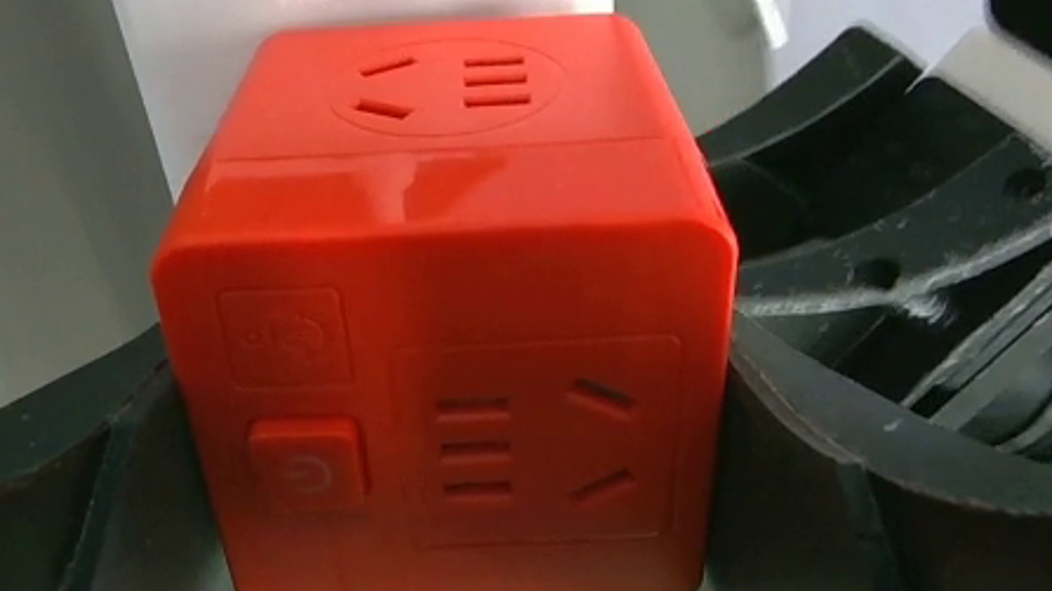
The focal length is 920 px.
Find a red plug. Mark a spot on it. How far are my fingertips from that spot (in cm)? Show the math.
Where the fingertips would meet: pixel (460, 292), depth ≈ 14.9 cm
Red plug: pixel (445, 264), depth ≈ 9.1 cm
Ahead = object depth - fingertip depth = 9.1 - 14.9 = -5.8 cm
Right of the fingertips ≈ -0.2 cm
Down from the fingertips ≈ -1.0 cm
Distance = √(ahead² + right² + down²) = √((-5.8)² + (-0.2)² + (-1.0)²) = 5.9 cm
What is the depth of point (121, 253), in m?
0.259
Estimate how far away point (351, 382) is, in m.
0.098
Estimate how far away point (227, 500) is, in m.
0.106
